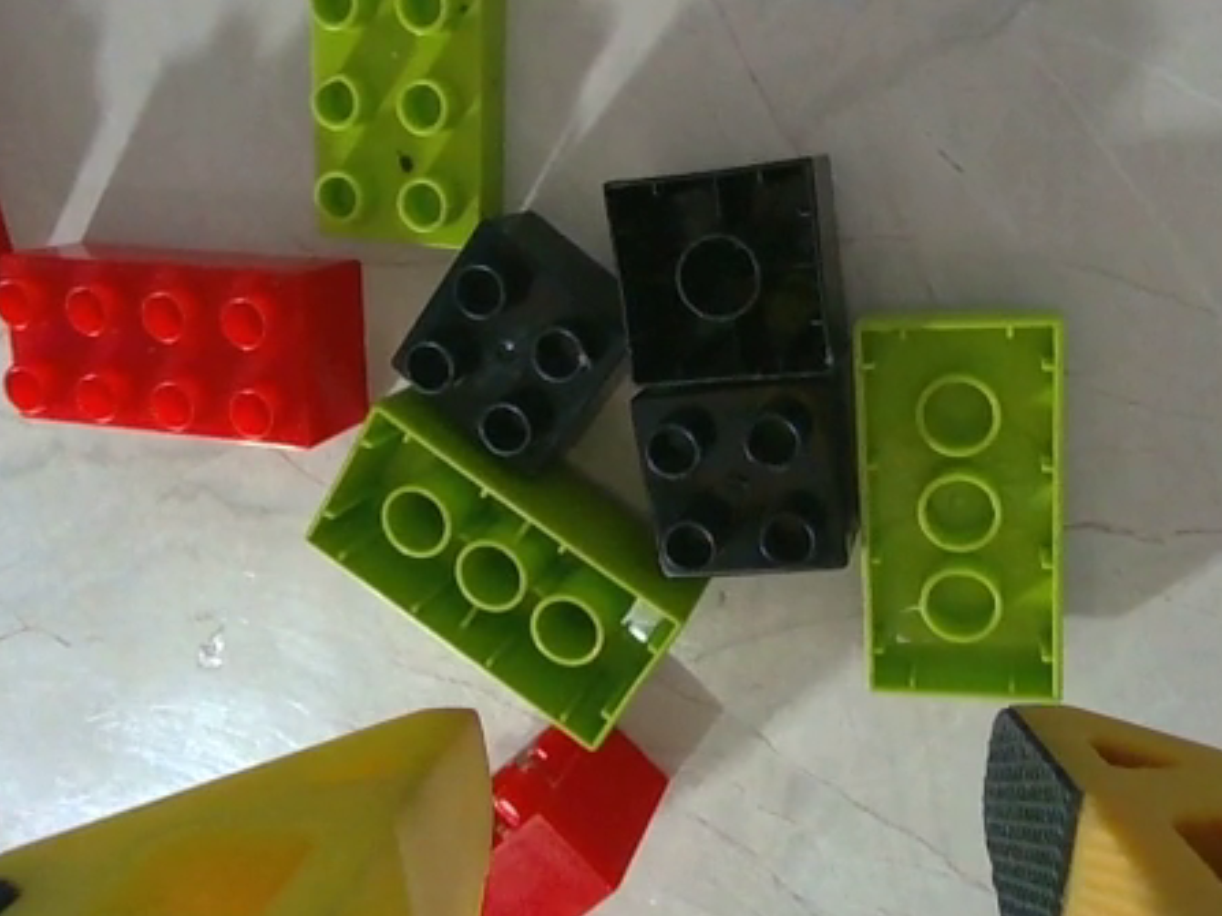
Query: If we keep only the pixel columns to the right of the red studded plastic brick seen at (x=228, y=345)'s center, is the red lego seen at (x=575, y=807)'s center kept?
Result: Yes
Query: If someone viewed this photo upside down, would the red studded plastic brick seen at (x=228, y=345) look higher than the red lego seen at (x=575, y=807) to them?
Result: No
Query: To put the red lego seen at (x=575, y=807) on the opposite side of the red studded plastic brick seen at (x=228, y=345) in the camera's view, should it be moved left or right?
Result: Left
